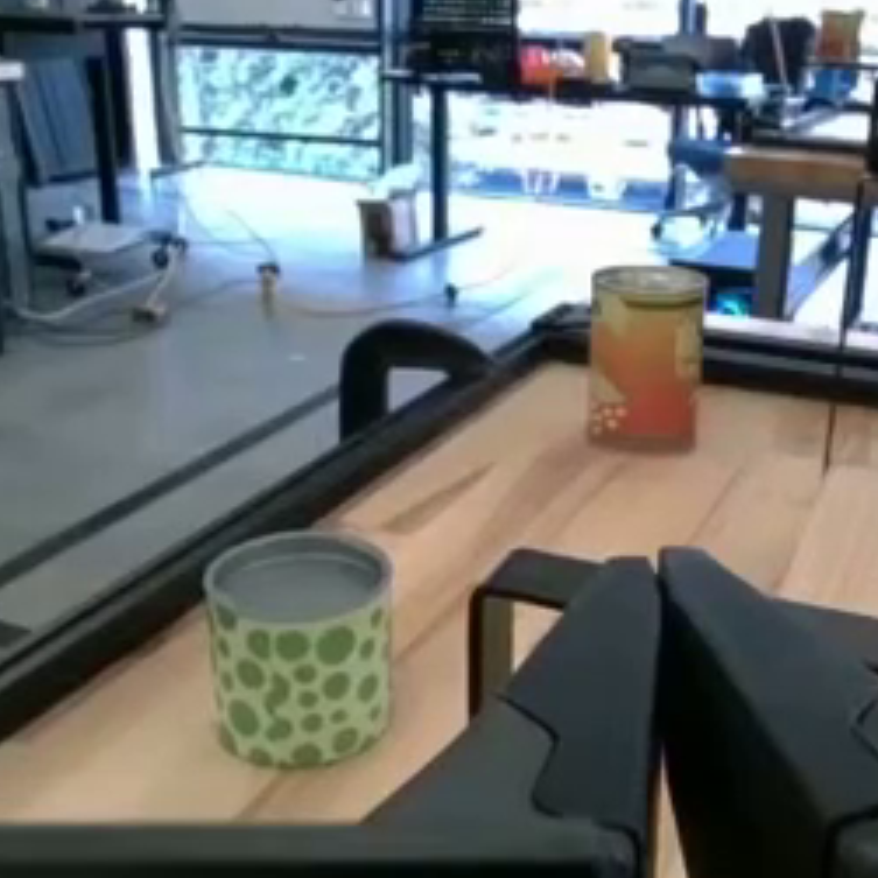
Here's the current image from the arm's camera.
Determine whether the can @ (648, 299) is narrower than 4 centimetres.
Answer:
No
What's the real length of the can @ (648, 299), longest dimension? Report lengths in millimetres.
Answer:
About 103 millimetres
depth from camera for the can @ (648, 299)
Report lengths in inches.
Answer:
About 25.3 inches
